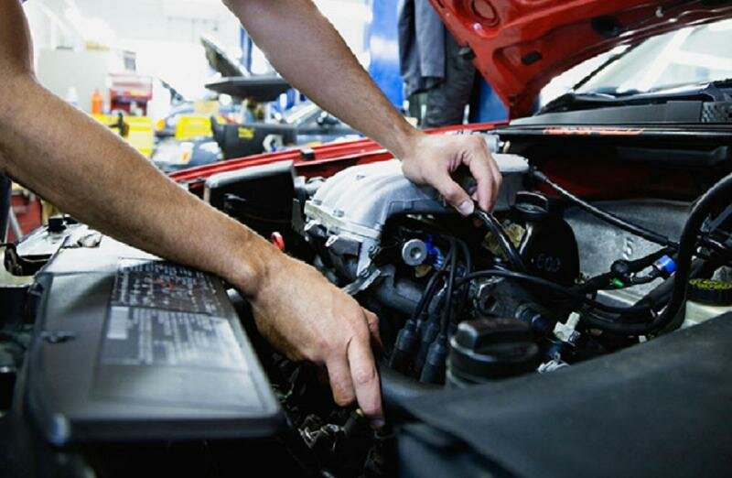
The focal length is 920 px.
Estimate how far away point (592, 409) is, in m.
0.69
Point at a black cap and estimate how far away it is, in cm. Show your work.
Location: (491, 350)
Edge pixels: (449, 356), (535, 343)
Size in pixels = sqrt((535 - 449)^2 + (356 - 343)^2) = 87 px
Actual size: about 7.0 cm
Distance from the camera = focal length * actual size / size in pixels = 920 * 7.0 / 87 = 74.0 cm
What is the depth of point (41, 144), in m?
0.92
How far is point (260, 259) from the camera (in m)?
0.97
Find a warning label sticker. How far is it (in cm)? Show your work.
Location: (169, 339)
Edge pixels: (105, 333), (239, 346)
Size in pixels = sqrt((239 - 105)^2 + (346 - 333)^2) = 135 px
Actual size: about 11.2 cm
Distance from the camera = focal length * actual size / size in pixels = 920 * 11.2 / 135 = 76.3 cm
